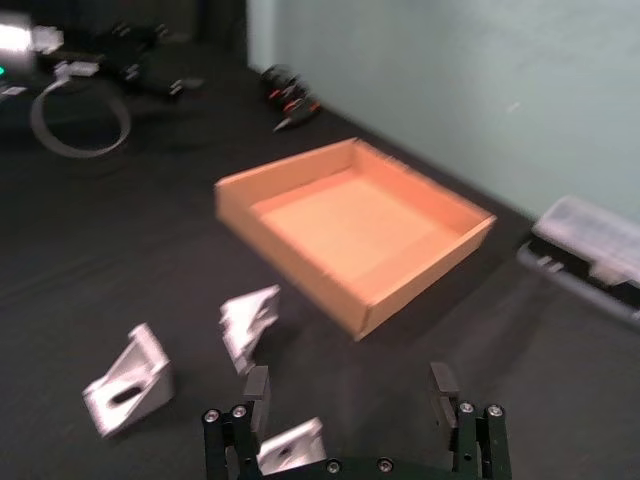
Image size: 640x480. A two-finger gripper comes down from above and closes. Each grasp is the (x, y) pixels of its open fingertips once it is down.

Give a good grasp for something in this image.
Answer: [[218, 314], [274, 337]]

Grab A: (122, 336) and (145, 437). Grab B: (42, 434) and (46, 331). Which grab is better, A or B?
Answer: A

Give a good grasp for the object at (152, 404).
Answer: [[108, 337], [181, 424]]

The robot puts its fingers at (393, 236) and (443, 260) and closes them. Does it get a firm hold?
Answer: No

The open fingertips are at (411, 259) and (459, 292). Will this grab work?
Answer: Yes

